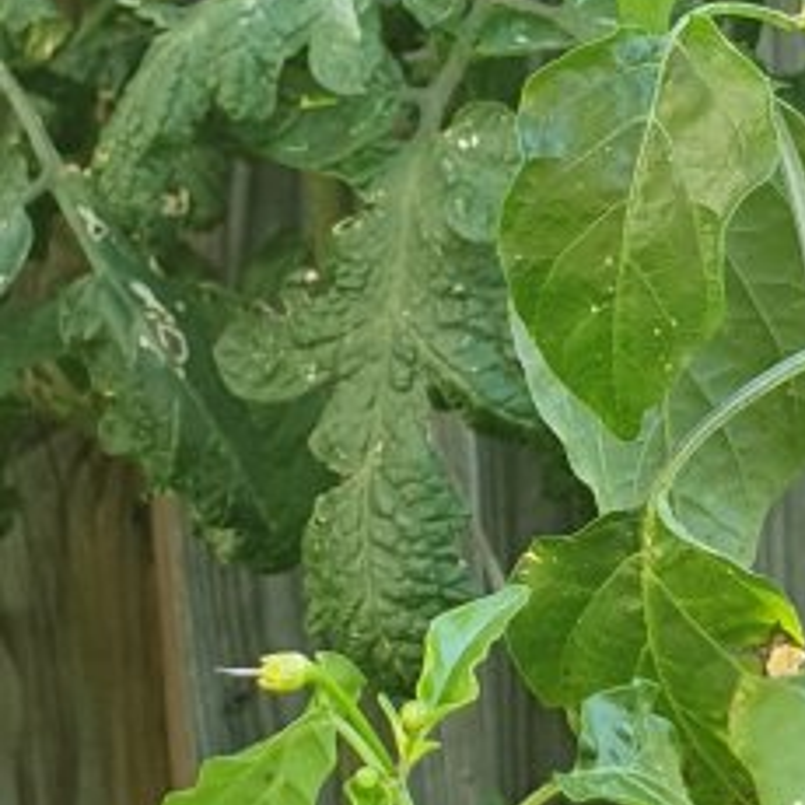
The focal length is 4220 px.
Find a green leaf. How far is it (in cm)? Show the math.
Location: (386, 397)
Opposite edges: (365, 670), (414, 145)
Size in pixels = √((414 - 365)² + (670 - 145)²) = 527 px
Physical size ≈ 10.1 cm
Distance from the camera = focal length × physical size / size in pixels = 4220 × 10.1 / 527 = 80.9 cm
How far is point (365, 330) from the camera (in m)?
0.814
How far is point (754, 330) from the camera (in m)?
0.649
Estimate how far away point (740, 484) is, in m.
0.642
